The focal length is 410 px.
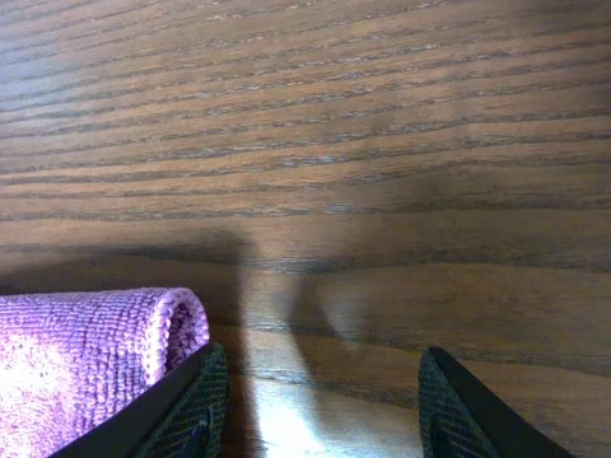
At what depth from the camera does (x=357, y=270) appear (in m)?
0.12

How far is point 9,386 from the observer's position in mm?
112

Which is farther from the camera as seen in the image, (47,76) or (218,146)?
(47,76)

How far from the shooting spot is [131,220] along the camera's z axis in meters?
0.14

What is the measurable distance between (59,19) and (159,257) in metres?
0.11

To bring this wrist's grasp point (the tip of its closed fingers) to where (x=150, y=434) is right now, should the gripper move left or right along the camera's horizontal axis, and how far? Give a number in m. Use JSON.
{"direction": "left", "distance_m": 0.027}

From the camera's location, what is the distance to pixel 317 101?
0.13 m

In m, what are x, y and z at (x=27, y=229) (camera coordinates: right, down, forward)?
(-0.105, 0.000, 0.159)

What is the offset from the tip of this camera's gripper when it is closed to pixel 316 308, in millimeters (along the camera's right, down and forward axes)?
(0, -11, 26)

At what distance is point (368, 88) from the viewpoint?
4.92 inches

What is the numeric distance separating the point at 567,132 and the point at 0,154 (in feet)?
0.66

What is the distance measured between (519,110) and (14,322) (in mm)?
149

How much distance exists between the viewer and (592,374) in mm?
97

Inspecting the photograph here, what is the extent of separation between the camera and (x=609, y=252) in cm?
10.0

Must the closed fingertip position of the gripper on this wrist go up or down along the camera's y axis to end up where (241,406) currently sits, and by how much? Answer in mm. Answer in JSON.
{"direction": "down", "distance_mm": 19}

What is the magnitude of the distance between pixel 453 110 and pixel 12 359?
138 millimetres

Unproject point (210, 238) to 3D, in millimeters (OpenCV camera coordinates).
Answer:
(-30, 3, 135)

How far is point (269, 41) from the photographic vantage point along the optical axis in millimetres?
138

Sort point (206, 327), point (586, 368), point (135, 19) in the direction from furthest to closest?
1. point (135, 19)
2. point (206, 327)
3. point (586, 368)

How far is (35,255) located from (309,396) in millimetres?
115

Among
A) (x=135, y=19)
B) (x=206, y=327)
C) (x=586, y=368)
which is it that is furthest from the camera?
(x=135, y=19)

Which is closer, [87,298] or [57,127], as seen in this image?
[87,298]

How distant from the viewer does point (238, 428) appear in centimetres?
12.3

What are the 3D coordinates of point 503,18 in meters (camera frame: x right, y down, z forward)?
(0.057, -0.061, 0.115)

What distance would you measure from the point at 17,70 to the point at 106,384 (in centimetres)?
14.4

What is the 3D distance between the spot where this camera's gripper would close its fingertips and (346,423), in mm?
28
